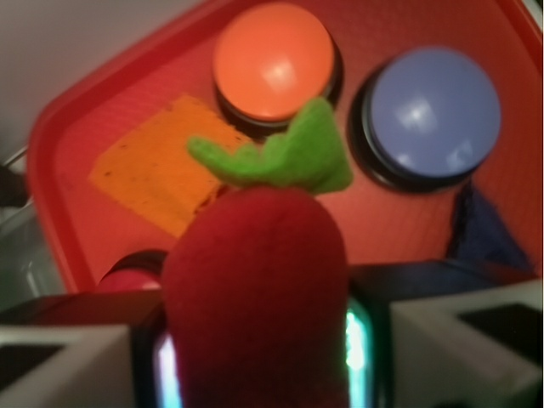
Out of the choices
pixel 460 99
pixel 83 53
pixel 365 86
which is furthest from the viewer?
pixel 83 53

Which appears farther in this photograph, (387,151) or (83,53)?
(83,53)

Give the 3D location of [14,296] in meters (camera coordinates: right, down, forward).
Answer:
(-0.235, 0.085, 0.248)

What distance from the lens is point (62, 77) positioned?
206 millimetres

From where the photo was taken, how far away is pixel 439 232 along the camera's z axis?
0.576 feet

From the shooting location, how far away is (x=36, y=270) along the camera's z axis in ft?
0.814

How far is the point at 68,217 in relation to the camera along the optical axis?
22.6cm

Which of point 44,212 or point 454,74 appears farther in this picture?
point 44,212

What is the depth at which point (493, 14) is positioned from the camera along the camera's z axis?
0.542ft

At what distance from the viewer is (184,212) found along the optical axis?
172 mm

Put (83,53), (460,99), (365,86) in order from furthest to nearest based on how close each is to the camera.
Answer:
(83,53)
(365,86)
(460,99)

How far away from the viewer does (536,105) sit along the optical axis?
16.2 centimetres

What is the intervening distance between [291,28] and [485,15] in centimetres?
13.9

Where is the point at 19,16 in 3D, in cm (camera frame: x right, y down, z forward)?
(-15.0, -12.0, 15.1)

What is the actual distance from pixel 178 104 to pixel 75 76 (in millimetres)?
107

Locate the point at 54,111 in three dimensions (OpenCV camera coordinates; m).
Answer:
(-0.167, -0.079, 0.218)

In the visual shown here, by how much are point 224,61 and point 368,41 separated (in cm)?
9.9

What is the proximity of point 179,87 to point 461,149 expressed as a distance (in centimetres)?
18.8

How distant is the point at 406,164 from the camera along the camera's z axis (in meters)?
0.150

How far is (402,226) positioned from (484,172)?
63mm

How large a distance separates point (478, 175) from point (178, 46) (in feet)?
0.742

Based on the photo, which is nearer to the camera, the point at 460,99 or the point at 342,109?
the point at 460,99

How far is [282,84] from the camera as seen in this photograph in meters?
0.158
